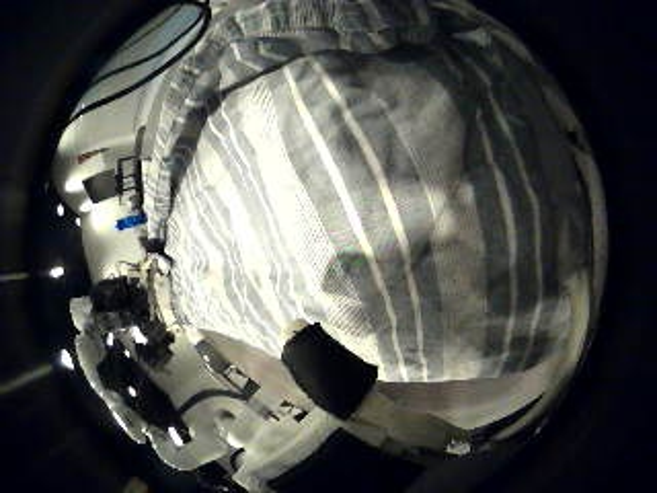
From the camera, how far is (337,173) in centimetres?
6.6

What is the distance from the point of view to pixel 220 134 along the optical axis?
8.7 cm

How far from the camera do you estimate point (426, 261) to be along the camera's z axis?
0.06 meters

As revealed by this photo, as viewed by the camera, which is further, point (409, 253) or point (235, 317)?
point (235, 317)

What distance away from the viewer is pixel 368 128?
5.4cm

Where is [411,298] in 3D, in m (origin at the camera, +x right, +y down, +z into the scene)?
(0.044, 0.028, 0.068)

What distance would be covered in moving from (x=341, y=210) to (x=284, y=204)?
34 millimetres

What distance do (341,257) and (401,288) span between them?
0.110 feet

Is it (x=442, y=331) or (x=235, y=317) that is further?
(x=235, y=317)

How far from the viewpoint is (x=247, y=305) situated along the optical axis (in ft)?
0.42

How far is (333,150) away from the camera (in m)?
0.06

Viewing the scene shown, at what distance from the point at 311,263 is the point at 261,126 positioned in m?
0.09

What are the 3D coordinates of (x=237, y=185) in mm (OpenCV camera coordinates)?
(-59, -39, 94)

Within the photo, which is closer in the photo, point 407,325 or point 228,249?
point 407,325

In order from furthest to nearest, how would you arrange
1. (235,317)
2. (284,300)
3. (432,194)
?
1. (235,317)
2. (284,300)
3. (432,194)

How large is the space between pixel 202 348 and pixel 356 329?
6.271ft

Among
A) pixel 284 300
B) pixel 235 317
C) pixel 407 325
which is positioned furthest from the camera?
pixel 235 317

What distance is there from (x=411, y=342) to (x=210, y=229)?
0.583 ft

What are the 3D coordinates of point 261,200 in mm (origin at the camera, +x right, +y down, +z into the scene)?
(-37, -26, 89)

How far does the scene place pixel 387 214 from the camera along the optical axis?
6.2cm

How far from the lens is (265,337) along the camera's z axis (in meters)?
0.14

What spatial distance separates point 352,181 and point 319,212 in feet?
0.07

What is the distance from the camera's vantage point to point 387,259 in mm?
68
